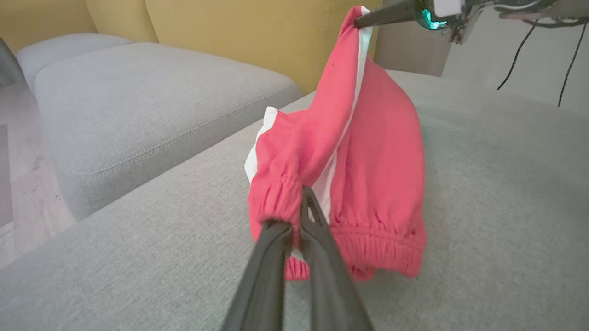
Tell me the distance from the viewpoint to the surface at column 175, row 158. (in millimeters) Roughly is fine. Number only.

405

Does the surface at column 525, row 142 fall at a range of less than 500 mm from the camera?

Yes

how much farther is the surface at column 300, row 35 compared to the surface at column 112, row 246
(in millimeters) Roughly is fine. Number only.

415

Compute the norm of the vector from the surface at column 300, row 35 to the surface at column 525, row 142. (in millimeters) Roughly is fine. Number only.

549

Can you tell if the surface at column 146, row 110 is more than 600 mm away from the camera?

No

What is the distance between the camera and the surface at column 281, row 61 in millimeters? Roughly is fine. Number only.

687

